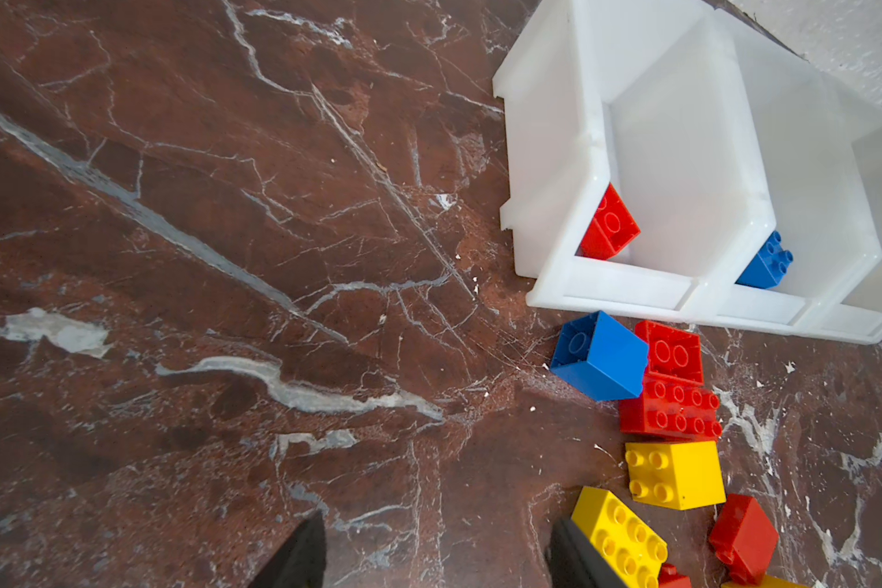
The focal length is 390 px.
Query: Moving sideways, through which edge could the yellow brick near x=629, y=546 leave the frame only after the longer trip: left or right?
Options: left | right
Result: left
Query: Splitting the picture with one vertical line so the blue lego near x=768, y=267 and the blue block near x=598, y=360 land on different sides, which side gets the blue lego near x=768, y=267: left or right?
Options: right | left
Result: right
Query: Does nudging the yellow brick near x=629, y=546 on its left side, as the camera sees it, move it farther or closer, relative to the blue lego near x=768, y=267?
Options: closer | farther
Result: closer
